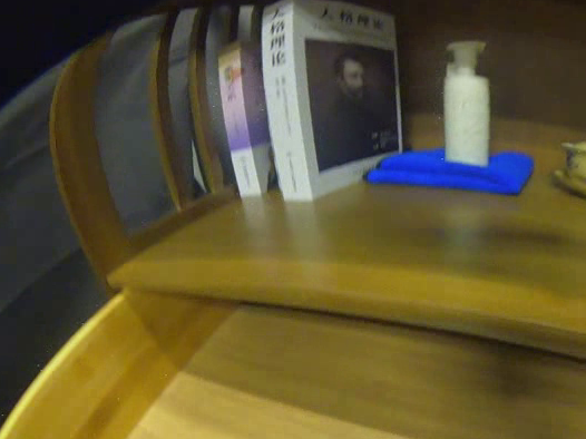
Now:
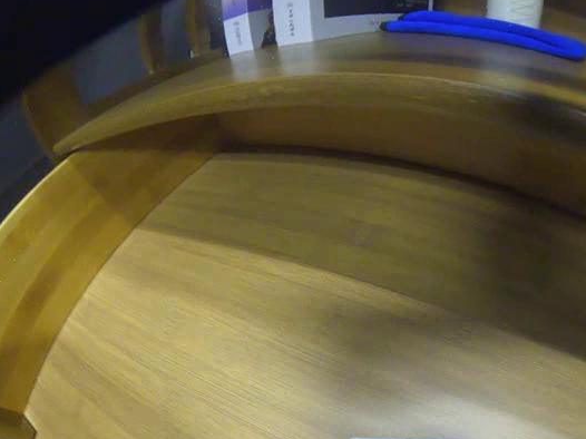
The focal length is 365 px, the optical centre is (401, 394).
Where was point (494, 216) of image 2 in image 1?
[468, 364]
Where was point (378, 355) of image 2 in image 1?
out of view
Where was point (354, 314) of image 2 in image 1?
out of view
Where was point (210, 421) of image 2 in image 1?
out of view
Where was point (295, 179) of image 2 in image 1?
[312, 341]
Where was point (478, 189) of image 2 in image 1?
[452, 342]
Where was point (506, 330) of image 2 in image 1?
out of view
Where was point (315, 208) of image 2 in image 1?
[331, 367]
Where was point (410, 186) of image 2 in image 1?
[400, 345]
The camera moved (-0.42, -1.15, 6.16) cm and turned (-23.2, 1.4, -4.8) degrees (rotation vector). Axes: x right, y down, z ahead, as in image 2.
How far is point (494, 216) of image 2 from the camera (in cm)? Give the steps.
Same point in image 1: (468, 364)
Lens distortion: too large to triangulate
Depth by eye ≈ 18.3 cm
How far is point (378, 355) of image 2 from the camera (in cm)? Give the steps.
Same point in image 1: out of view, so can't triangulate
Depth by eye ≈ 16.1 cm
